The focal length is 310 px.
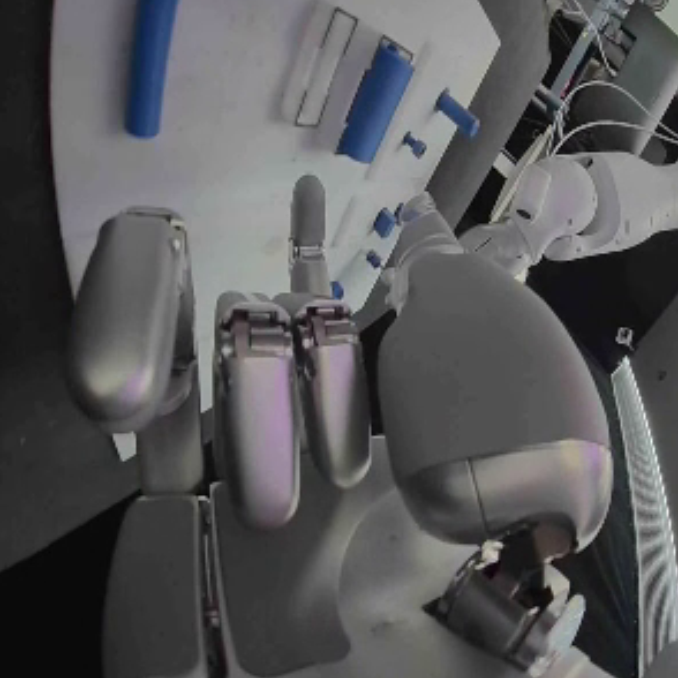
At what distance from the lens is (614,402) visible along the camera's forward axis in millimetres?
2233

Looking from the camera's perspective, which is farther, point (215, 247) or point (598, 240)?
point (598, 240)

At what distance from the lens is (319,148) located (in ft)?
0.63

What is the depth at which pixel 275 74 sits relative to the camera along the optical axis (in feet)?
0.43

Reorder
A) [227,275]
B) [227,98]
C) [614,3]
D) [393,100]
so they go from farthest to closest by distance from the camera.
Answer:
[614,3] → [227,275] → [393,100] → [227,98]

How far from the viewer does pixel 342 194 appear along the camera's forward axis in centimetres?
24.9

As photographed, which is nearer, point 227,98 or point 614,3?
point 227,98

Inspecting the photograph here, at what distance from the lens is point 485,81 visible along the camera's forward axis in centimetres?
31.0

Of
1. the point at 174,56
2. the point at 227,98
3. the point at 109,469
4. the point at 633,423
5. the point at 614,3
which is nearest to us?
the point at 174,56

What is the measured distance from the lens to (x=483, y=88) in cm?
31.9

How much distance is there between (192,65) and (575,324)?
3.58 meters

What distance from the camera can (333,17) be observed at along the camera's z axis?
0.375 ft

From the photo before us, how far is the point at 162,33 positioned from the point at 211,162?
6.8 centimetres

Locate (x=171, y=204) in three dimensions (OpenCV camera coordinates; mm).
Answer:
(-87, -52, 140)

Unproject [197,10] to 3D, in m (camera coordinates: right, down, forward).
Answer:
(-0.059, -0.098, 0.085)

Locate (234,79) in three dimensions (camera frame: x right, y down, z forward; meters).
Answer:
(-0.052, -0.094, 0.118)

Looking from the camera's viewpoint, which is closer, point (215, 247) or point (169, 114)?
point (169, 114)

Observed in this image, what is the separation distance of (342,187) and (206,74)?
150mm

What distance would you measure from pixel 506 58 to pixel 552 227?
211 millimetres

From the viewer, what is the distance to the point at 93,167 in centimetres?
9.8

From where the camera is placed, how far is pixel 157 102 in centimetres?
9.1

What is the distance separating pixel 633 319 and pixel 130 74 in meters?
3.77

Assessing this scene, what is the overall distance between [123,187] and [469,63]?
31.9 centimetres
